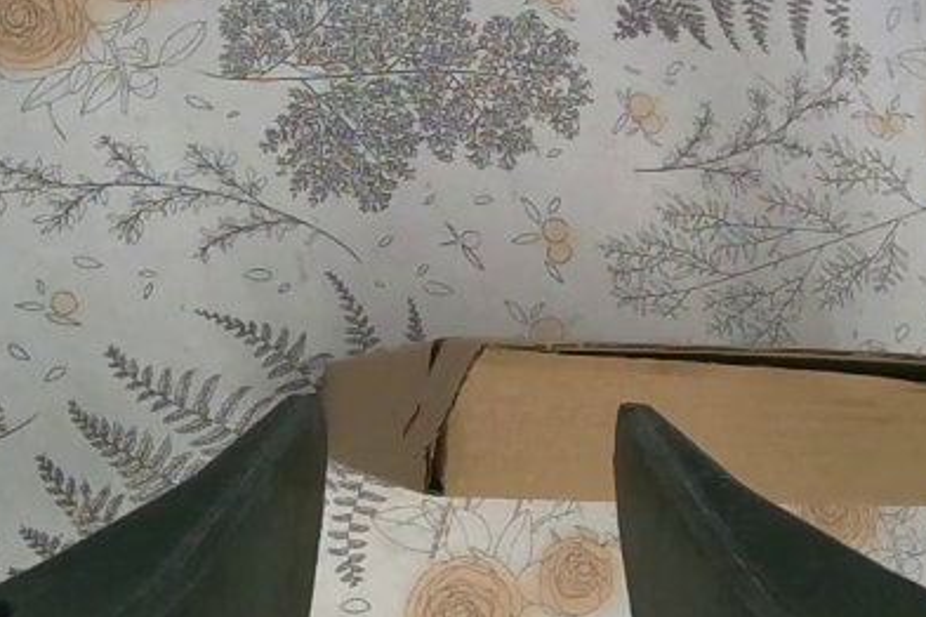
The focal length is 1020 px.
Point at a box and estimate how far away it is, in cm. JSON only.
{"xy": [460, 413], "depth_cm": 19.8}
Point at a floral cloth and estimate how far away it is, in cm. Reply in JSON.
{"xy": [100, 64], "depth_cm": 32.1}
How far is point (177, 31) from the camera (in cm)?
33.0
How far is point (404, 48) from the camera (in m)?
0.354
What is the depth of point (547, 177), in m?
0.362
